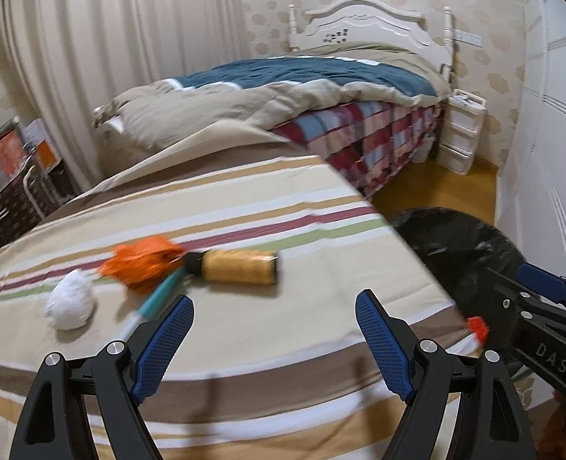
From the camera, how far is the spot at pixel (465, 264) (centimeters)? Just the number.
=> 32.1
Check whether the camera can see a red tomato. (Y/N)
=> N
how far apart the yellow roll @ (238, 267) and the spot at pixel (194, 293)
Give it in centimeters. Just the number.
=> 4.2
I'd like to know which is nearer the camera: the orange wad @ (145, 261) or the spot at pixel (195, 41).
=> orange wad @ (145, 261)
